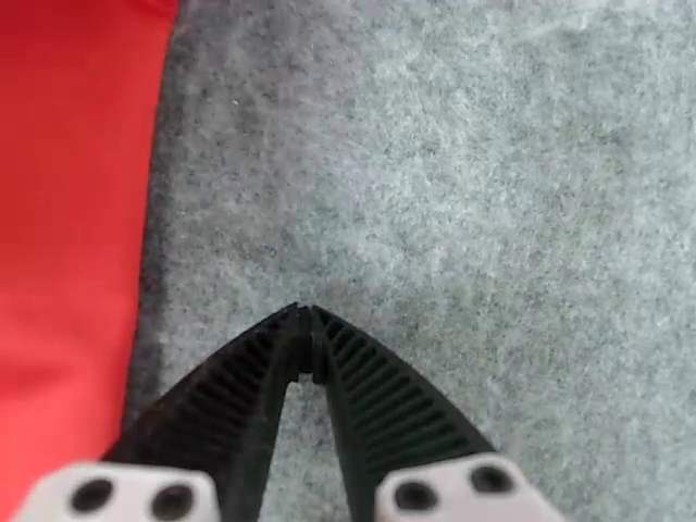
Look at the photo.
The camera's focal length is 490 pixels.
Of the surface at 306,191 and the surface at 477,502, which one is farther from the camera?
The surface at 306,191.
How far back from the lens is the surface at 435,281? A rough figure will do.
Roughly 140 mm.
How much more remote from the camera is the surface at 188,136 than the surface at 362,454? A rough figure will do.
Roughly 51 mm.
What distance is the surface at 371,145 from the camera at? A rough figure will do.
Roughly 139 mm.
What's the range from the camera to the surface at 212,318? A rough figure will do.
Roughly 133 mm.
Estimate, in the real 3D scene, the distance from the surface at 212,318 to the surface at 306,191. A rough figure will do.
Roughly 43 mm.
Distance, the surface at 188,136 to the surface at 362,454? A rough figure will do.
Roughly 94 mm.
